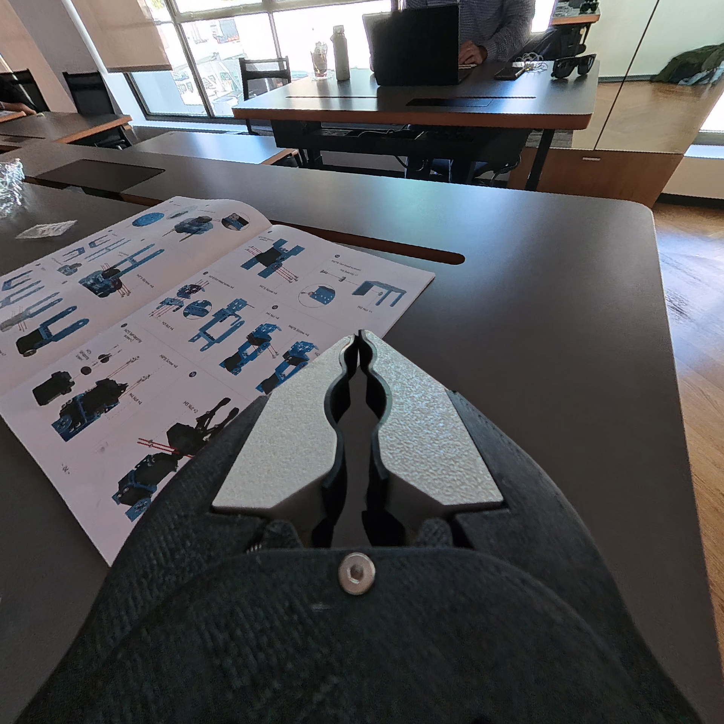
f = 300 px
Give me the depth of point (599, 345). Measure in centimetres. The camera is separated from point (599, 345) by 20.9 centimeters.
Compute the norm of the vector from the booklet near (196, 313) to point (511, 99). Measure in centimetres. A straight line from the booklet near (196, 313) to point (511, 99) would be 113.9 centimeters long.
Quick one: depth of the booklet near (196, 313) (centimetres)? The estimated depth of the booklet near (196, 313) from the camera is 26.3 centimeters.
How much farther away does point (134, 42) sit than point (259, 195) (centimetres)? The range offset of point (134, 42) beyond point (259, 195) is 298.8 centimeters.
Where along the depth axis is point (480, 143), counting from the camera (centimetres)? In camera coordinates, point (480, 143) has a depth of 93.2 centimeters.
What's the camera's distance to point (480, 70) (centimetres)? In this image, the depth of point (480, 70) is roughly 121.3 centimeters.
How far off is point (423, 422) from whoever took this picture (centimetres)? In this image, the depth of point (423, 422) is roughly 8.5 centimeters.
